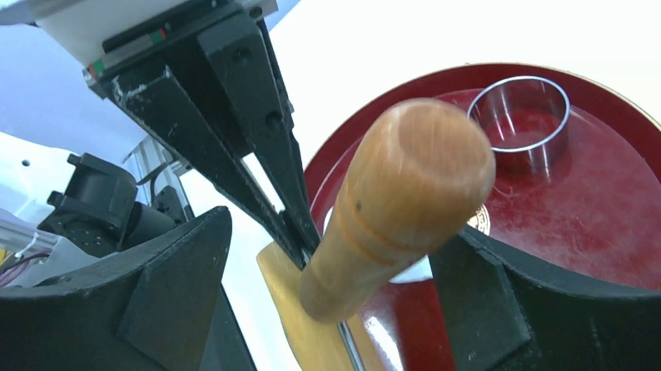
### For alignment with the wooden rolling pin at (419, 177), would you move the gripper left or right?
Right, as far as I can tell.

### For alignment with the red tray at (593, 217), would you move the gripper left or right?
Right, as far as I can tell.

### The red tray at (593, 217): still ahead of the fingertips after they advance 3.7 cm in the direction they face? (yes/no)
yes

